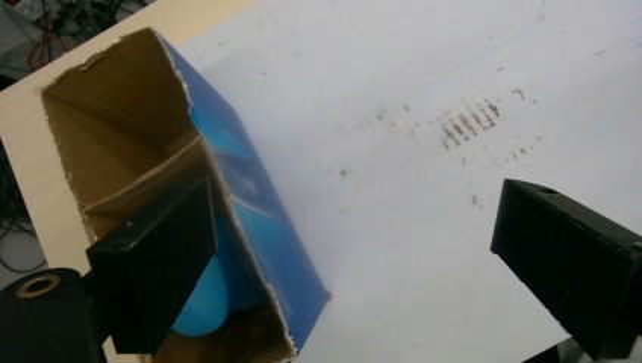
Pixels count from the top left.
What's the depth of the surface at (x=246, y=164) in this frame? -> 29.9 centimetres
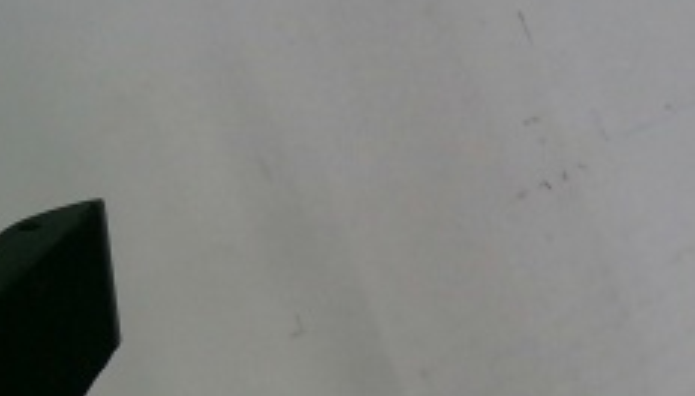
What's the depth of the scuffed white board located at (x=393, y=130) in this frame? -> 26.7 centimetres
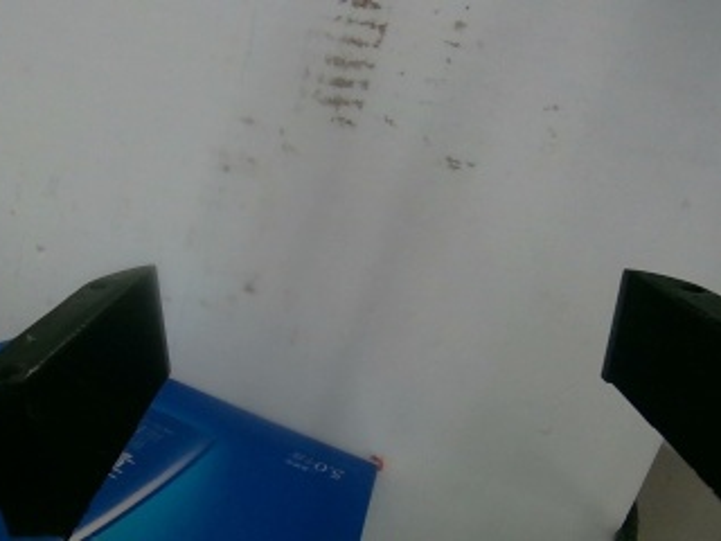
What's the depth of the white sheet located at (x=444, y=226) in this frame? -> 28.5 centimetres
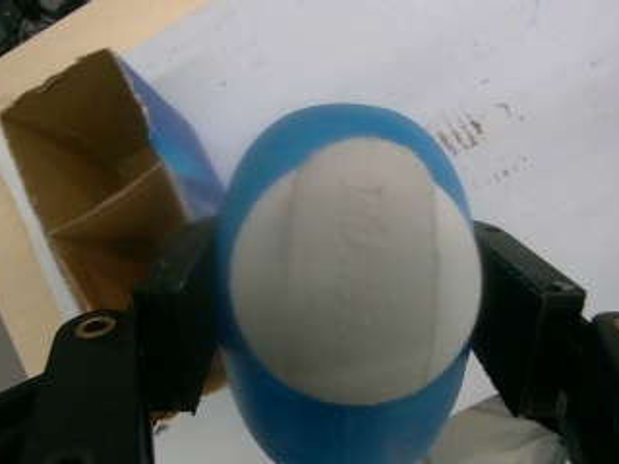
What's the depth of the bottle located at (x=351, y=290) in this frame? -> 6.8 centimetres
